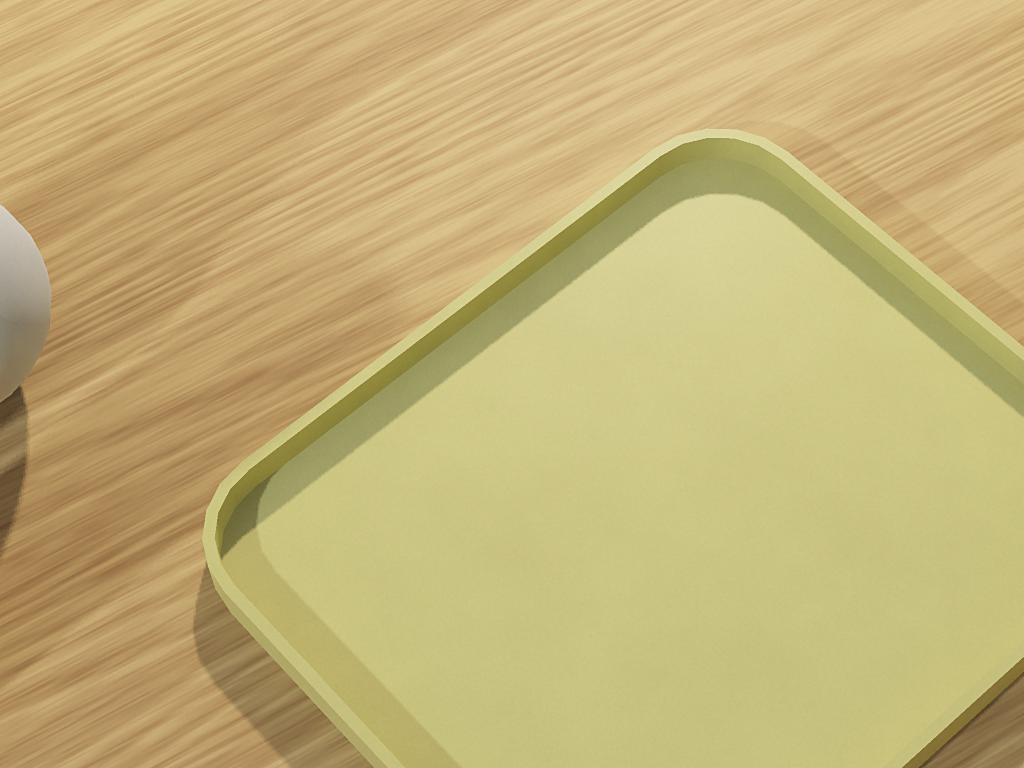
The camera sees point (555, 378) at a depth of 71 centimeters.
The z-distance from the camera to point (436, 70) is 78 centimeters.
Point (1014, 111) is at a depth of 76 centimeters.
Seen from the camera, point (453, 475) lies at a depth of 70 centimeters.
